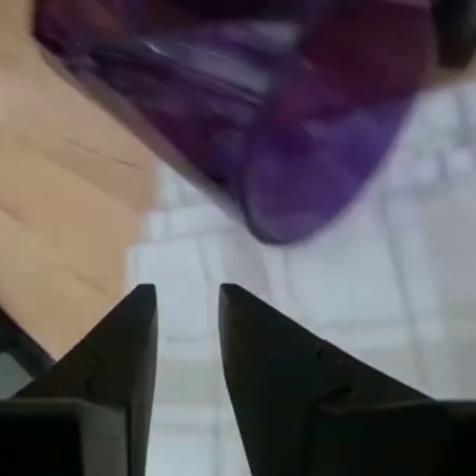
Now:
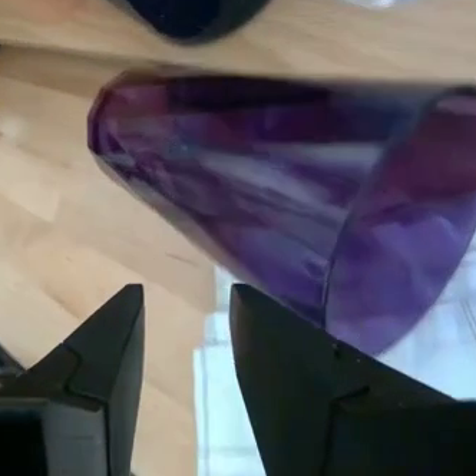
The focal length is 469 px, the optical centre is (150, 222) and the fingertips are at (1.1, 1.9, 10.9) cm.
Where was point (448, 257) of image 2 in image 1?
[372, 157]
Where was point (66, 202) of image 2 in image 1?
[10, 103]
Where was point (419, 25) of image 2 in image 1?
out of view
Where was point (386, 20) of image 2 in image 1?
out of view
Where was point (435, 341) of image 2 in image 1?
[351, 236]
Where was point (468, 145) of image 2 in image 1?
[402, 43]
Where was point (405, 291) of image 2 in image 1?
[328, 187]
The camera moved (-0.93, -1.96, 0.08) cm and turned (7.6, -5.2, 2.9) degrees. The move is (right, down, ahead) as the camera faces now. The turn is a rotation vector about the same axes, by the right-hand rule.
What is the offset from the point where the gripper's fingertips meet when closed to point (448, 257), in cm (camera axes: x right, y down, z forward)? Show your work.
In image 1: (372, 157)
Lens distortion: small
With the camera's turn undone = (372, 157) rotated by (-7.6, 5.2, -2.9) degrees = (421, 205)
Parallax in y = 205 − 257 = -52 px
Pixels from centre = 205 − 222 = -17 px
Depth = (focal length × move down − pixels from centre × move ahead) / parallax = (469 × (-1.96) − (-17) × 0.08) / (-52) = (-919.24 − (-1.36)) / (-52) = -917.88 / (-52) = 17.7 cm
Right of the camera ≈ 11.4 cm
Down from the camera ≈ 1.3 cm
From the fingertips = (right, down, depth) − fingertips = (11.4, 1.3, 17.7) − (1.1, 1.9, 10.9) = (10.3, -0.6, 6.8) cm
Is that point where the fingertips would close? no
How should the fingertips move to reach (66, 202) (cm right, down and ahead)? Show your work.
In image 1: (10, 103)
Lens distortion: small
With the camera's turn undone = (10, 103) rotated by (-7.6, 5.2, -2.9) degrees = (54, 175)
Parallax in y = 175 − 202 = -27 px
Pixels from centre = 175 − 222 = -47 px
Depth = (focal length × move down − pixels from centre × move ahead) / parallax = (469 × (-1.96) − (-47) × 0.08) / (-27) = (-919.24 − (-3.76)) / (-27) = -915.48 / (-27) = 33.9 cm
Right of the camera = (x − centre x) × depth / focal length = (66 − 150) × 33.9 / 469 = -6.1 cm
Down from the camera = (y − centre y) × depth / focal length = (202 − 222) × 33.9 / 469 = -1.4 cm
From the fingertips = (right, down, depth) − fingertips = (-6.1, -1.4, 33.9) − (1.1, 1.9, 10.9) = (-7.2, -3.3, 23.0) cm
Is that point where the fingertips would close? no
